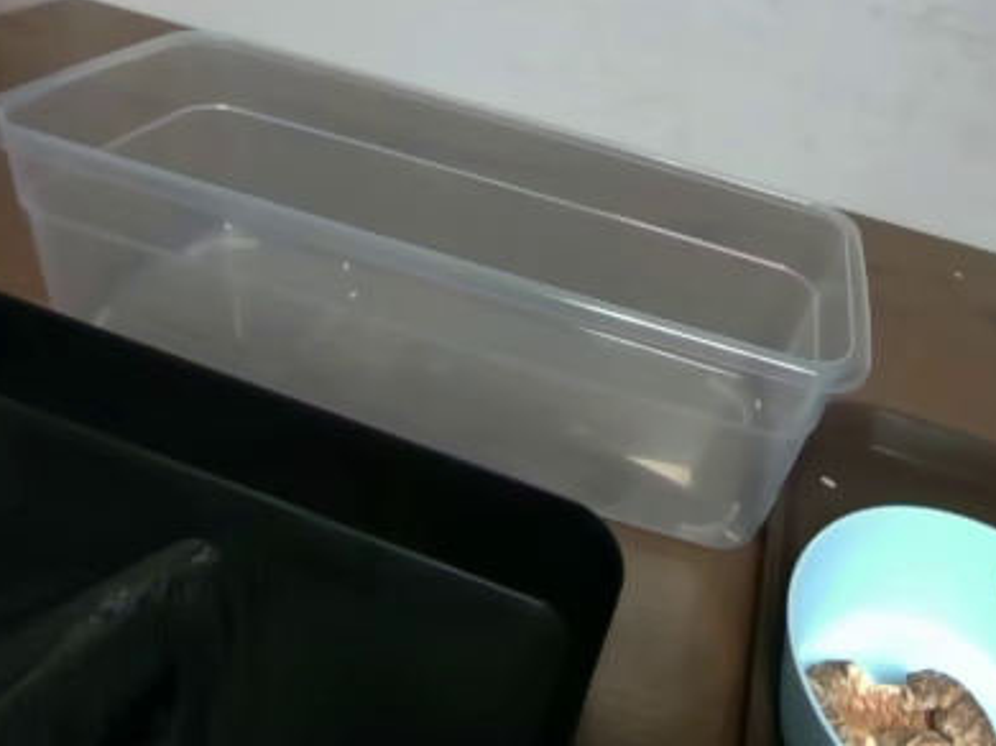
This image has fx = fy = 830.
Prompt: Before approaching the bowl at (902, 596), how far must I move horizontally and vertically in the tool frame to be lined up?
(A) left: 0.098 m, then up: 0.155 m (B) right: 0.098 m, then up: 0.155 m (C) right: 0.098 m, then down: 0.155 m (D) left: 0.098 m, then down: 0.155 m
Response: C

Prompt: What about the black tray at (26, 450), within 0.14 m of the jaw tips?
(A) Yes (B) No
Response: B

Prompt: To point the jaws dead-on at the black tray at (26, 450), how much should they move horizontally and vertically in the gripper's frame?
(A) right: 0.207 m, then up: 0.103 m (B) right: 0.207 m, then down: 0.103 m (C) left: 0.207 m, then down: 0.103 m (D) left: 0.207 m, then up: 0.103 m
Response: C

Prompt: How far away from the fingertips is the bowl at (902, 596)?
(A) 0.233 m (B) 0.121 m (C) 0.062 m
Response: A

